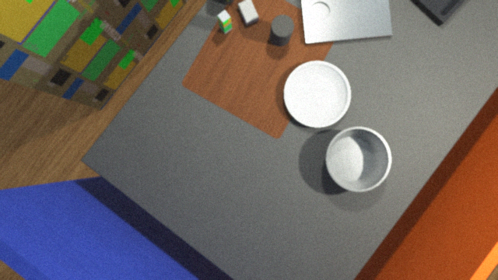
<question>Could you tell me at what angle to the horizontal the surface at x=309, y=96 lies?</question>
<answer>0 deg</answer>
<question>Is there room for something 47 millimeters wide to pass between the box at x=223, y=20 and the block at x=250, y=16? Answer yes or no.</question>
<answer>no</answer>
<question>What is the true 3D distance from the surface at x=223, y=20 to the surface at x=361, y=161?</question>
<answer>385 millimeters</answer>
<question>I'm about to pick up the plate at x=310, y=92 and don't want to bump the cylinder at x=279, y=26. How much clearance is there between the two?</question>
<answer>54 millimeters</answer>
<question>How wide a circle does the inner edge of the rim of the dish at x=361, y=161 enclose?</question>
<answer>114 millimeters</answer>
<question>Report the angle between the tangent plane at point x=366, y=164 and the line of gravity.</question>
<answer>90 deg</answer>
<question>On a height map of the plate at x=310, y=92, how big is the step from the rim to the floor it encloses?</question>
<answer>15 millimeters</answer>
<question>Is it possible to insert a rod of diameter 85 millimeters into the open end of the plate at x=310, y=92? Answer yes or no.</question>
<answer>yes</answer>
